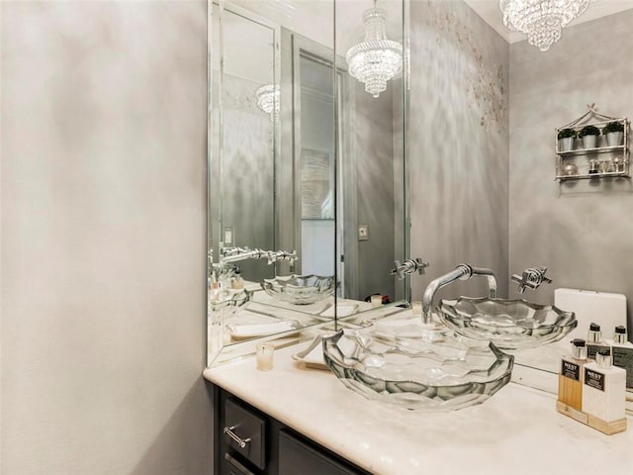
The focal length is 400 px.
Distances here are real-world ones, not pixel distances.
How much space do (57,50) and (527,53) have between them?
1188mm

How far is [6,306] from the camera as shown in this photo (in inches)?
34.7

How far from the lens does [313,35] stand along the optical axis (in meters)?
1.64

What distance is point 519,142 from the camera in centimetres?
107

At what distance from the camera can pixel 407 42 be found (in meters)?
1.84

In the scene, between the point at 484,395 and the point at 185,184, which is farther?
the point at 185,184

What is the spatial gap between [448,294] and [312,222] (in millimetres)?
619

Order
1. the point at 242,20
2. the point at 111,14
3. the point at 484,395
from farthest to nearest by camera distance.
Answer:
the point at 242,20 → the point at 111,14 → the point at 484,395

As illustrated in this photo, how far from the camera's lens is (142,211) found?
109 centimetres

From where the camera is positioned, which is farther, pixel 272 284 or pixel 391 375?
pixel 272 284

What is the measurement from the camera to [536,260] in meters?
1.04

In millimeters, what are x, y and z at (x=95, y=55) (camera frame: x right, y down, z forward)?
(-556, -457, 1000)

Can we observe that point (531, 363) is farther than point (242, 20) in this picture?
No

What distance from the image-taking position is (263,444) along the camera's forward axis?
105 cm

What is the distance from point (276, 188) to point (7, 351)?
957 millimetres

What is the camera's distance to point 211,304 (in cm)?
126

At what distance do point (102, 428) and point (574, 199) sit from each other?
1.33 meters

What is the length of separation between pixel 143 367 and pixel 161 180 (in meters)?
0.53

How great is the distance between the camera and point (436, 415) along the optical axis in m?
0.93

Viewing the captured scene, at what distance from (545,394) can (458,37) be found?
3.87 feet

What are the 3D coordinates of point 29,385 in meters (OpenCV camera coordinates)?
(-0.66, 0.34, 0.92)

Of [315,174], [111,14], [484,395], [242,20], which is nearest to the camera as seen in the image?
[484,395]

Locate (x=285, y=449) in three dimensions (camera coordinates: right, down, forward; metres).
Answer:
(-0.08, 0.52, 0.98)
